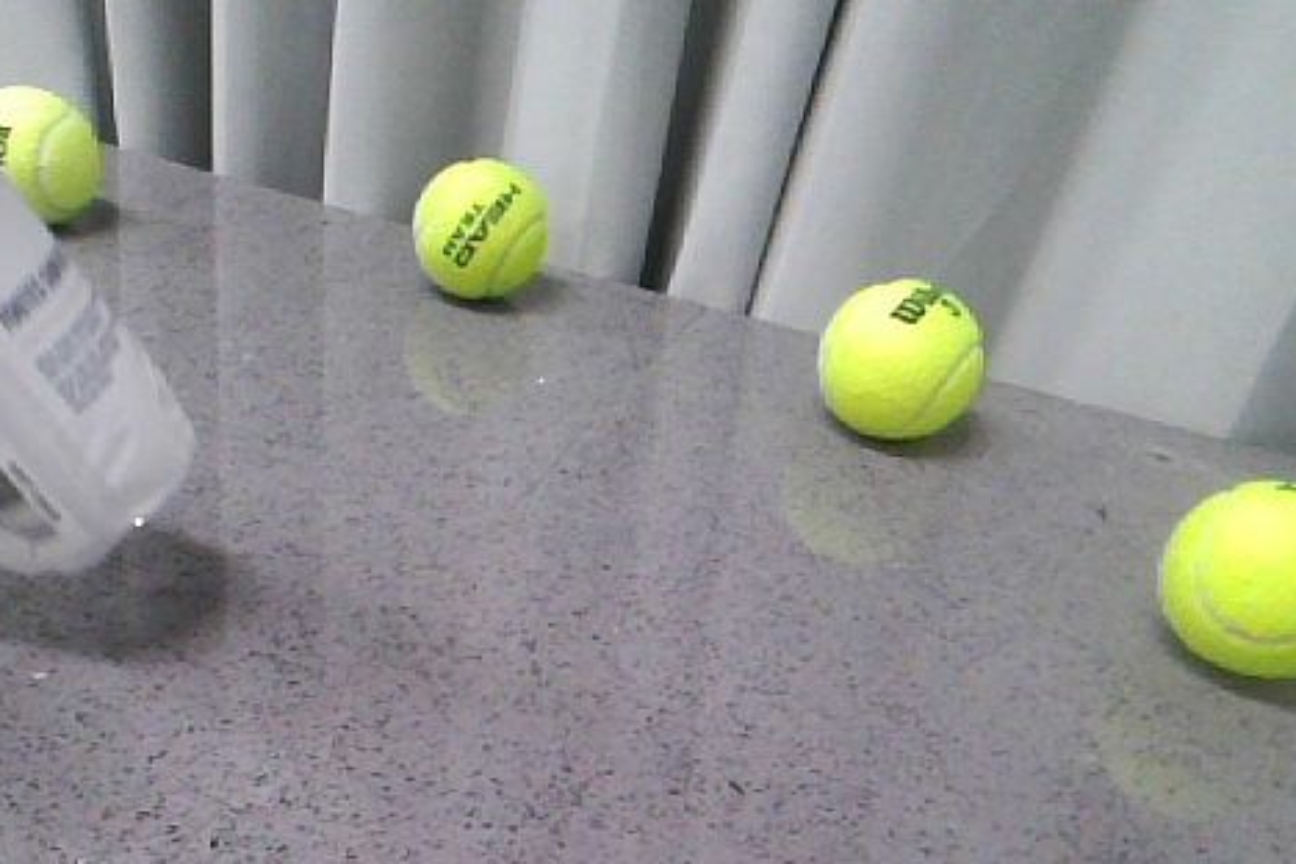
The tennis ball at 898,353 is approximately seven centimetres in width.
